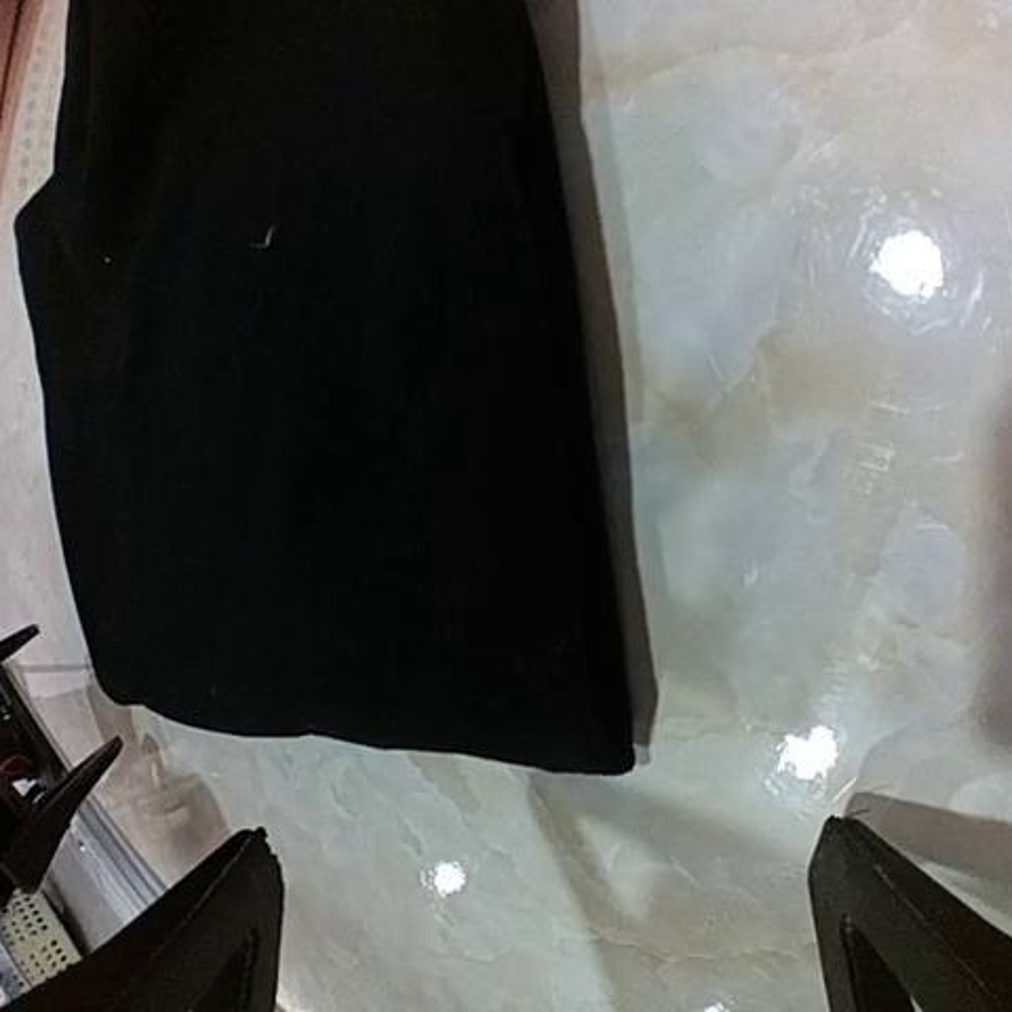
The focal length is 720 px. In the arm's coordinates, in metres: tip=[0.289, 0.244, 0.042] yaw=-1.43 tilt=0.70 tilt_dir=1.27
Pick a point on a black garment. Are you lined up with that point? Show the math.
Black garment: at (298, 262)
Spot straight below the gripper: (664, 773)
Offset right in the image ≈ -0.072 m
Offset up in the image ≈ 0.096 m
Image right, in the arm's axes = (cos(yaw), sin(yaw)) = (cos(-1.43), sin(-1.43)) = (0.140, -0.990)
Image up, in the arm's axes = (-sin(yaw), cos(yaw)) = (0.990, 0.140)
Move = offset right · image right + offset up · image up = -0.072 · (0.140, -0.990) + 0.096 · (0.990, 0.140) = (0.085, 0.085) m
Target = tip + move = (0.289, 0.244) + (0.085, 0.085) = (0.374, 0.329) m
Length of the move = √(0.085² + 0.085²) = 0.120 m
Lined up (within 0.02 m)? 0.120 ≥ 0.02, so no
